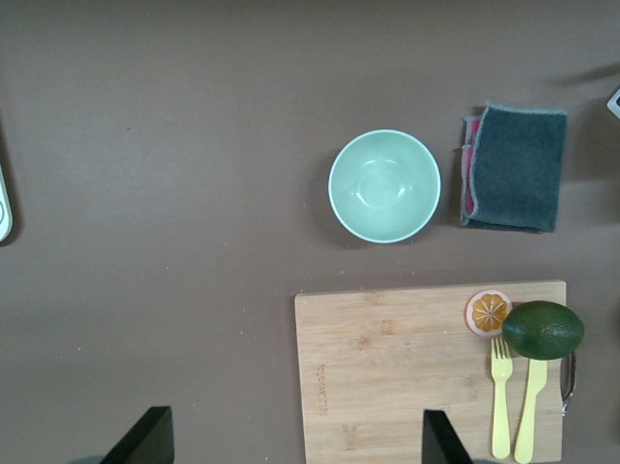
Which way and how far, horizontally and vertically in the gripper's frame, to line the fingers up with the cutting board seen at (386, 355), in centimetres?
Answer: The in-plane displacement from the gripper axis to the cutting board seen at (386, 355) amounts to 8.4 cm right and 9.2 cm down.
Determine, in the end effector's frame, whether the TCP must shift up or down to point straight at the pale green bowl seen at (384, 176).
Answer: In the gripper frame, the vertical direction toward the pale green bowl seen at (384, 176) is up.
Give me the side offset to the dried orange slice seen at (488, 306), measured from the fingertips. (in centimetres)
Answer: 20.4 cm right, more or less.
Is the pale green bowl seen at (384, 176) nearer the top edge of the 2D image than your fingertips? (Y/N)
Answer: Y.
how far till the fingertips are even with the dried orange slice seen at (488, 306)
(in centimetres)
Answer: Around 34.0 cm to go.
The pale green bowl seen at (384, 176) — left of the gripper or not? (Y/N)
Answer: N.
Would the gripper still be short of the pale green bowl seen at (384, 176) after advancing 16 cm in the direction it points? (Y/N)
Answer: Y.
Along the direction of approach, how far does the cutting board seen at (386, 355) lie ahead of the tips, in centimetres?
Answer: About 34.7 cm, forward only.
